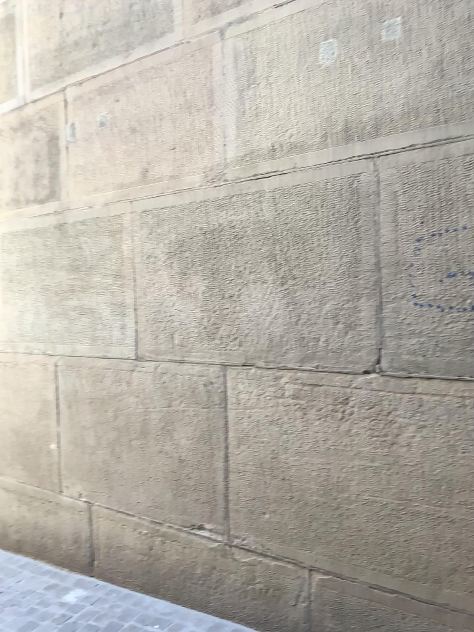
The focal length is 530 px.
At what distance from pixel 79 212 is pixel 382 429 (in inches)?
85.6

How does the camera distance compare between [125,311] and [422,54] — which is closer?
[422,54]

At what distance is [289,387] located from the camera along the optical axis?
2.43 meters

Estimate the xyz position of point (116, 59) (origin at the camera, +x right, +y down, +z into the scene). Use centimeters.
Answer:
(-70, -145, 301)

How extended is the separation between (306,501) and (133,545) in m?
1.24

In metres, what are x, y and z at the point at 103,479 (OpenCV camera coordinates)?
(-0.81, 1.00, 3.19)

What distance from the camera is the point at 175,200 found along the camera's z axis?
109 inches

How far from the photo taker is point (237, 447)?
2613 millimetres

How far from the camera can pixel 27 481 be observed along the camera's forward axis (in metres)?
3.63

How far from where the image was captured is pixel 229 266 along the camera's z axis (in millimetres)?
2598

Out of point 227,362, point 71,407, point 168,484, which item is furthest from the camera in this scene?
point 71,407

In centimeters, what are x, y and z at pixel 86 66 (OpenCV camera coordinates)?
(-90, -148, 314)

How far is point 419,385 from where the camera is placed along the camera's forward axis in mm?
2086

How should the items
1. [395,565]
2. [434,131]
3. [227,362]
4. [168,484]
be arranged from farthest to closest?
[168,484], [227,362], [395,565], [434,131]

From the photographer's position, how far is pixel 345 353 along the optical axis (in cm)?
227

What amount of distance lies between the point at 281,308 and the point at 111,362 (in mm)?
1204

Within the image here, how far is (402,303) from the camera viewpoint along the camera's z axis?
6.97 feet

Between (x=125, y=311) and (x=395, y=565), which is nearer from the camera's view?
(x=395, y=565)

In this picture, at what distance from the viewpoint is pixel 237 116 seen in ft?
8.34

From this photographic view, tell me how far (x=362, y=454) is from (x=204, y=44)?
82.9 inches

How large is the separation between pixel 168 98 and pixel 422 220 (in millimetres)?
1522

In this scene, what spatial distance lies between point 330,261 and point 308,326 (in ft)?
1.00

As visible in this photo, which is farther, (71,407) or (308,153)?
(71,407)
